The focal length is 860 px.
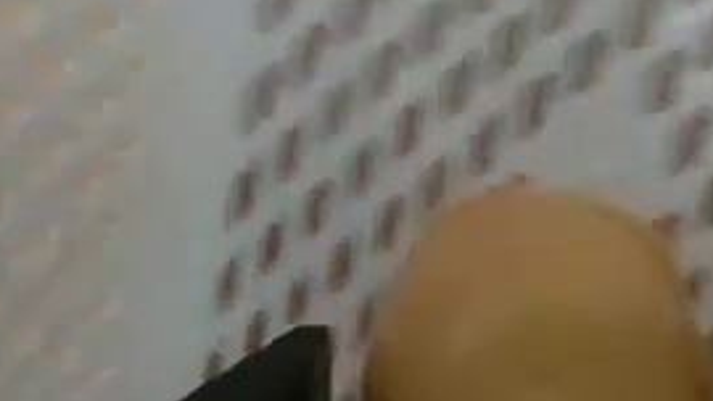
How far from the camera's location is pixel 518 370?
0.323ft

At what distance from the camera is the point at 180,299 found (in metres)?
0.125

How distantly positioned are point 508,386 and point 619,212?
0.029m

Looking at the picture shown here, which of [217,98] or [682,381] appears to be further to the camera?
[217,98]

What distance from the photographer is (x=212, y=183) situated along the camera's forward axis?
12.3 cm

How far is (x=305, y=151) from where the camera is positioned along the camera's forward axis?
4.72 inches

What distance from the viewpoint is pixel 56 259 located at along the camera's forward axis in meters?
0.122

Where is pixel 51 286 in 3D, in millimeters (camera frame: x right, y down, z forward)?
(-42, 12, 122)

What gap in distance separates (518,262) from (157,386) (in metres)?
0.058

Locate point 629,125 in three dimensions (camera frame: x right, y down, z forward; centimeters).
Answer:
(3.7, -1.0, 11.1)

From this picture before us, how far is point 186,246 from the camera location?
12.4 centimetres

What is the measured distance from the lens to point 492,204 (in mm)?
111

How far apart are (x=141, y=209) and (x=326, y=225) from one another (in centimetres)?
2.6

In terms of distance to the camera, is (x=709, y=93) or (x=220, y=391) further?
(x=709, y=93)

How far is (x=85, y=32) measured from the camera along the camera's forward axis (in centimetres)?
12.0

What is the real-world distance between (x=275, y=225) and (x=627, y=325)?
5.0cm

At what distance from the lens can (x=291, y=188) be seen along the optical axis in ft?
0.396

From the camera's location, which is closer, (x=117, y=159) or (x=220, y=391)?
(x=220, y=391)

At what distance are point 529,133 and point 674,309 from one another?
30 mm

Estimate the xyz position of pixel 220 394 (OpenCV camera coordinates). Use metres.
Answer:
(-0.013, 0.018, 0.083)

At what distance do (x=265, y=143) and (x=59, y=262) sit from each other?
33 millimetres
